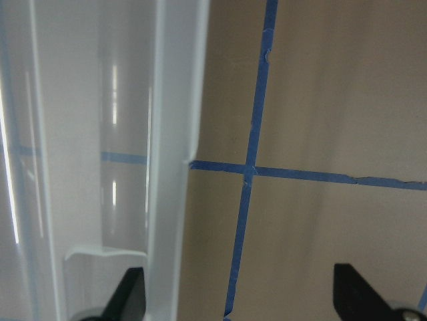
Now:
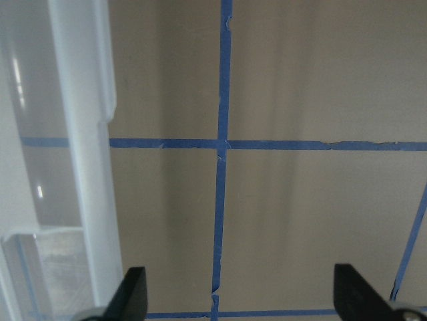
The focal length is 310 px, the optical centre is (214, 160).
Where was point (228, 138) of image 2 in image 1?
[256, 165]
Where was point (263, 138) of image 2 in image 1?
[290, 167]
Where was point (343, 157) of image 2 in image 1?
[368, 193]
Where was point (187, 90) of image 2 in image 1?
[220, 115]
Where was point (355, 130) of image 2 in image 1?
[383, 167]
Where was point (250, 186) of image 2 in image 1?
[273, 213]
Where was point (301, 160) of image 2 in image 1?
[326, 192]
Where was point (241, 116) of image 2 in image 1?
[271, 144]
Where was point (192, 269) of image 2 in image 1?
[207, 290]
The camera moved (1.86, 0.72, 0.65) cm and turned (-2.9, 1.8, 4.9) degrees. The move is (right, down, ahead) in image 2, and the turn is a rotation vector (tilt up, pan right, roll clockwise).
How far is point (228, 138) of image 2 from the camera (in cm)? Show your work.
Same point in image 1: (256, 165)
Lens distortion: small
Without the rotation = (256, 165) rotated by (2.9, -1.8, -4.9) degrees = (246, 146)
Disparity in x = 246 - 228 = 18 px
Pixels from centre = 246 - 214 = 32 px
Depth = (focal length * move right - pixels from centre * move ahead) / disparity = (310 * 1.86 - 32 * 0.65) / 18 = (576.6 - 20.8) / 18 = 555.8 / 18 = 30.9 cm
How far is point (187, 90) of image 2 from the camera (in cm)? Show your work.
Same point in image 1: (220, 115)
Lens distortion: small
Without the rotation = (220, 115) rotated by (2.9, -1.8, -4.9) degrees = (206, 99)
Disparity in x = 206 - 187 = 19 px
Pixels from centre = 206 - 214 = -8 px
Depth = (focal length * move right - pixels from centre * move ahead) / disparity = (310 * 1.86 - (-8) * 0.65) / 19 = (576.6 - (-5.2)) / 19 = 581.8 / 19 = 30.6 cm
